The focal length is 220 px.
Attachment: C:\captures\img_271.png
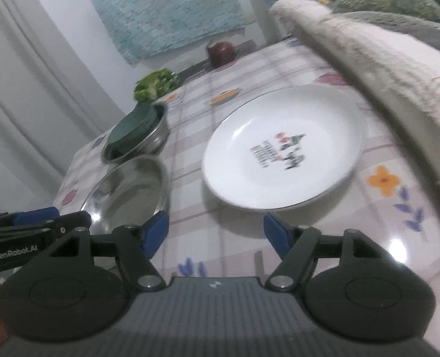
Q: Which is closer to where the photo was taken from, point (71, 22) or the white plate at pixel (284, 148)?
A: The white plate at pixel (284, 148)
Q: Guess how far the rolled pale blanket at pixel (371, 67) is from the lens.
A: 9 inches
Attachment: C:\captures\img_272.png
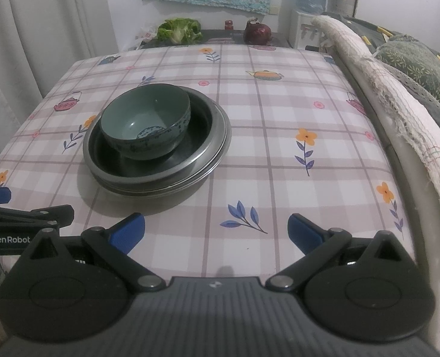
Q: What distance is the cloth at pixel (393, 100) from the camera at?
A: 13 inches
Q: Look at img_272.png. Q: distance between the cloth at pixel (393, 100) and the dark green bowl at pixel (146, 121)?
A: 18 inches
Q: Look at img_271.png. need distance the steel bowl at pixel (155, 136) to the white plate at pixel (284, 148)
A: 9 inches
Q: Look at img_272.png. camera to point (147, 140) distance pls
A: 9 inches
